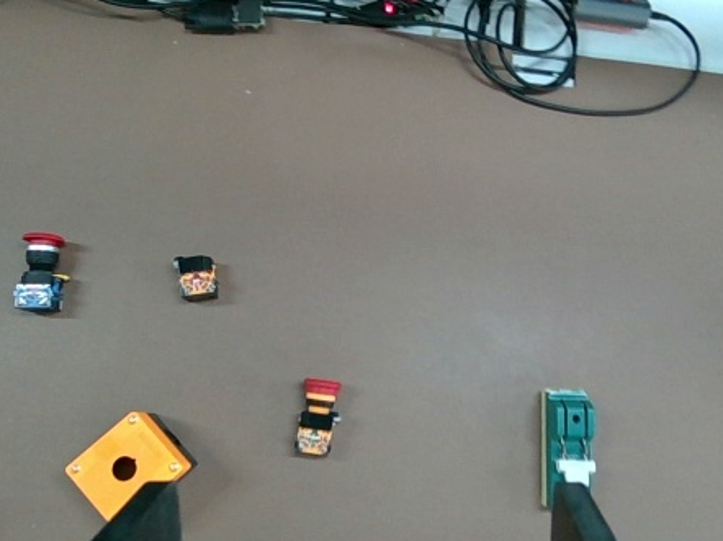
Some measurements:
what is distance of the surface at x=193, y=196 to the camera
Estimated at 71.5 cm.

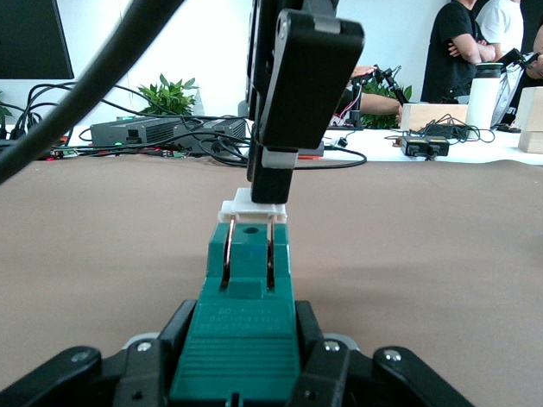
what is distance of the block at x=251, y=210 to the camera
Estimated at 19.6 cm.

